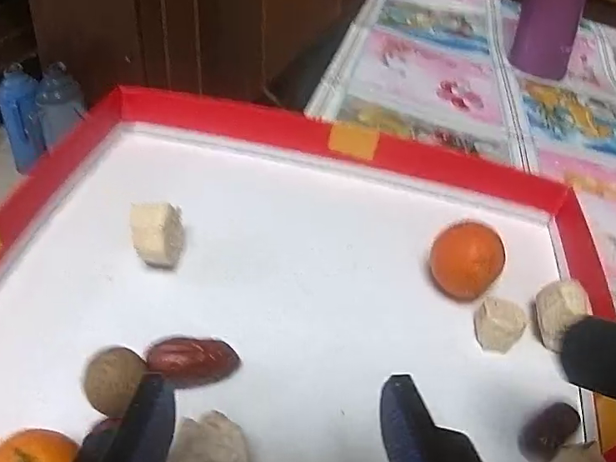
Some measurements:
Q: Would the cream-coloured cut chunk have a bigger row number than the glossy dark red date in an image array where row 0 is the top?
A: No.
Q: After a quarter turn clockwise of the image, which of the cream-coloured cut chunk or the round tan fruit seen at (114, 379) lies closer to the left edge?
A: The round tan fruit.
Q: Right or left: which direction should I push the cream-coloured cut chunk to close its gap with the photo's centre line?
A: Right.
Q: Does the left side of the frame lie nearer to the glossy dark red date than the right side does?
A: Yes.
